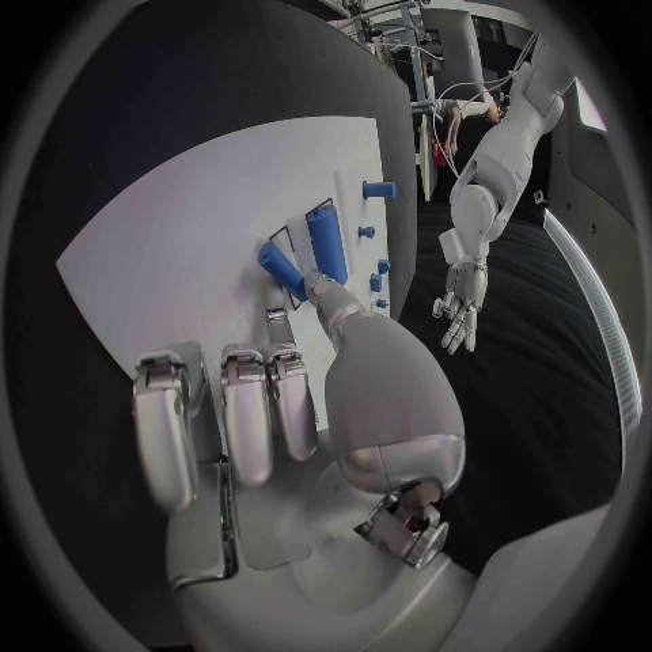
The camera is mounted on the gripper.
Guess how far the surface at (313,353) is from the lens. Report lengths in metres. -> 0.21 m
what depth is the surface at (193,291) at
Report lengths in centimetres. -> 10 cm
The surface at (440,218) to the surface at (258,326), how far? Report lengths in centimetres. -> 255 cm
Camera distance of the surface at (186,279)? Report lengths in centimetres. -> 9 cm
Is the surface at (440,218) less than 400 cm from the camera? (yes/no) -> yes
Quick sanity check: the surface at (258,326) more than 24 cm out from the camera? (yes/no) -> no
